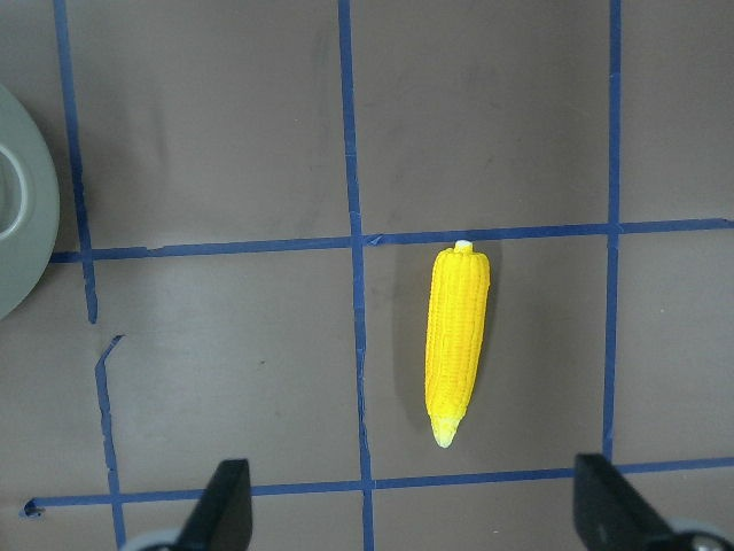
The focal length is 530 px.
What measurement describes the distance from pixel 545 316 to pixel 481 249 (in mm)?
89

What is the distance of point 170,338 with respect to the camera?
49.6 centimetres

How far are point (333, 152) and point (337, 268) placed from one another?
10.4 cm

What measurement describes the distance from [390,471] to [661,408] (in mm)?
272

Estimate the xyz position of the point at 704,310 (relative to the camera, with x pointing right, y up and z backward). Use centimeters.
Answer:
(32.0, -3.2, -50.6)

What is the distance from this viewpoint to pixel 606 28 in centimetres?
46.4

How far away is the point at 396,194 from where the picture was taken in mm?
481

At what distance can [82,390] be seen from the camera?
1.643ft

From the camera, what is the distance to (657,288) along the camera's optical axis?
0.501m

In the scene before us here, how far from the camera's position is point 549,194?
1.591 ft

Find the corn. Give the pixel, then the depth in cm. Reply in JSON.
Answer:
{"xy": [459, 346], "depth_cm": 45.9}

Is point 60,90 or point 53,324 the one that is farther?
point 53,324

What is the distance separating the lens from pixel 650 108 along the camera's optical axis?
0.475 m

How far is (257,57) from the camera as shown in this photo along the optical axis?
0.460m

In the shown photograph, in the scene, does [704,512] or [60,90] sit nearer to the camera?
[60,90]

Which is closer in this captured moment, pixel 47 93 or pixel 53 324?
pixel 47 93

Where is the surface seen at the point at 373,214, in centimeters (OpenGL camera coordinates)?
(0.4, 5.7, -48.3)

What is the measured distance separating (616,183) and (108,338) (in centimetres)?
48.9
